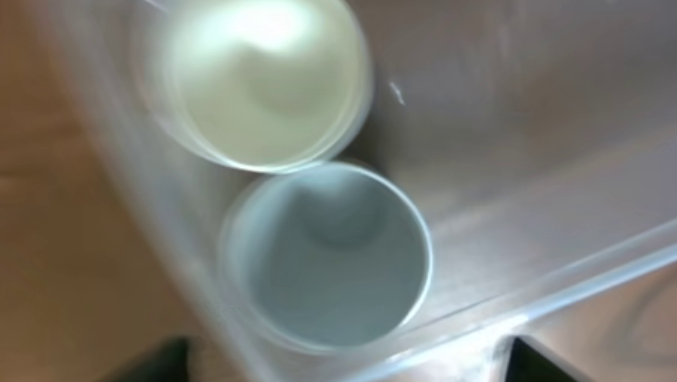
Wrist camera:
[request] camera to the point at 128,251 distance pls
[cm] Format: JSON
[reply] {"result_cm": 28.9}
[request] camera to the point at 665,97 distance pls
[cm] Format: JSON
[reply] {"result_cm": 25.0}
[request] camera to the point at 9,3 distance pls
[cm] Format: JSON
[reply] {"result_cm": 26.3}
[request] camera to the point at 587,328 distance pls
[cm] Format: JSON
[reply] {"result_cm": 28.0}
[request] camera to the point at 520,355 distance pls
[cm] Format: JSON
[reply] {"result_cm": 8.9}
